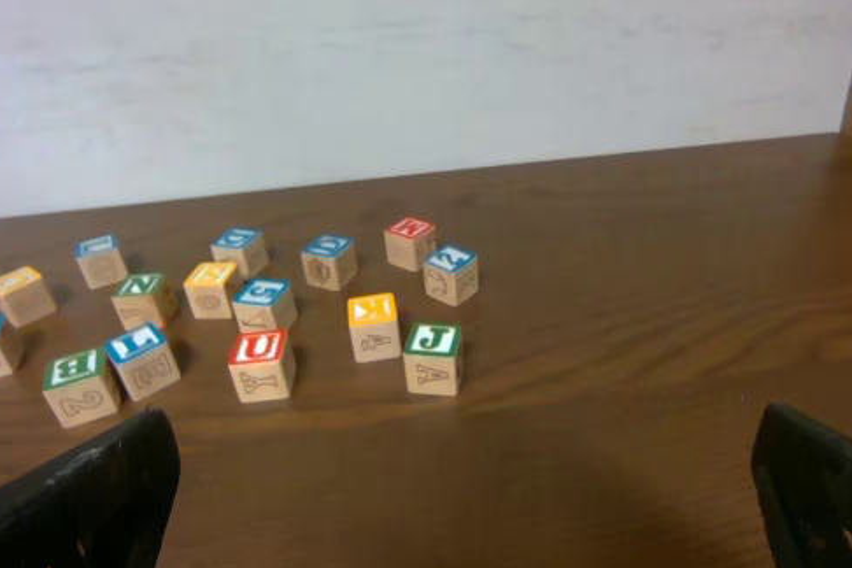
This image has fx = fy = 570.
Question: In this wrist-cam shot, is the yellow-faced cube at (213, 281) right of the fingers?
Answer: Nope

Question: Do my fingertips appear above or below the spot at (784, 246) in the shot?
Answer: Below

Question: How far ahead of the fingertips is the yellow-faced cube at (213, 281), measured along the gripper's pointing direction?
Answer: 281 millimetres

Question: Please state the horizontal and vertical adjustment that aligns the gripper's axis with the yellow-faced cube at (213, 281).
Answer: Left by 172 millimetres and down by 111 millimetres

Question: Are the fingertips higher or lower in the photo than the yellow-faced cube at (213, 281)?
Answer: Lower

